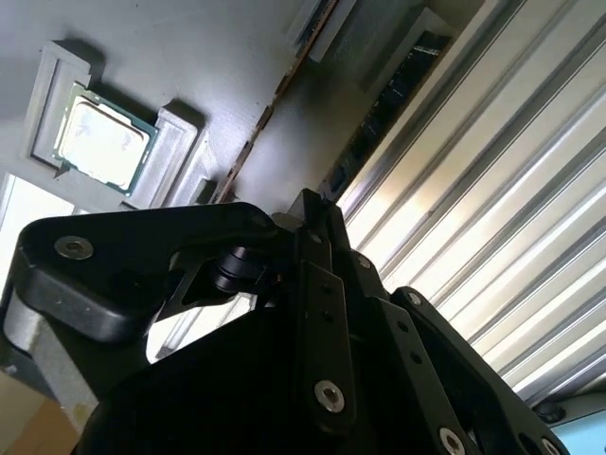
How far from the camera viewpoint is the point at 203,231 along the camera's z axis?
0.310 feet

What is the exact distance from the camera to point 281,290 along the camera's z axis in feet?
0.323

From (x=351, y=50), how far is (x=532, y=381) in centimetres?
24.9

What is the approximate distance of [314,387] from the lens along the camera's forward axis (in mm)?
62

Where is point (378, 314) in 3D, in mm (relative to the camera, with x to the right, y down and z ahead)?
(18, 21, 91)

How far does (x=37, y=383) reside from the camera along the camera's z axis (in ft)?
0.246

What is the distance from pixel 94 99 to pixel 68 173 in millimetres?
45

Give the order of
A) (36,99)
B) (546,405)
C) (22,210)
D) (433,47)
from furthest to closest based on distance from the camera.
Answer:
(546,405), (22,210), (36,99), (433,47)

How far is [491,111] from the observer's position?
17.2 cm

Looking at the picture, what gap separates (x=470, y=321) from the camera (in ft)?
0.759

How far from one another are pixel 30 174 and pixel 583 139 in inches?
10.51

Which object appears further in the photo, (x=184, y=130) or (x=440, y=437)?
(x=184, y=130)

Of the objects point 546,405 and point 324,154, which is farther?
point 546,405

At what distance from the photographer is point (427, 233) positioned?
0.203 meters

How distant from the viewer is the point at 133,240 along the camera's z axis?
0.081 metres

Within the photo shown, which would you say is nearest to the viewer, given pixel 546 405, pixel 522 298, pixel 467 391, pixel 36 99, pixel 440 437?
pixel 440 437

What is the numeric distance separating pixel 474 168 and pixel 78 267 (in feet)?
0.577

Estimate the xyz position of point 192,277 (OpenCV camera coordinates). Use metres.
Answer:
(-0.028, 0.013, 0.097)

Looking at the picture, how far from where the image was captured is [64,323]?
6.7 centimetres

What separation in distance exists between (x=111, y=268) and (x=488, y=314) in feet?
0.729

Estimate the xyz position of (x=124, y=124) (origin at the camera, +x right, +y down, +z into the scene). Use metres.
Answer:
(-0.075, -0.043, 0.156)

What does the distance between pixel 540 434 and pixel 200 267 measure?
85 millimetres

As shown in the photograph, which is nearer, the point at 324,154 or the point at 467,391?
the point at 467,391
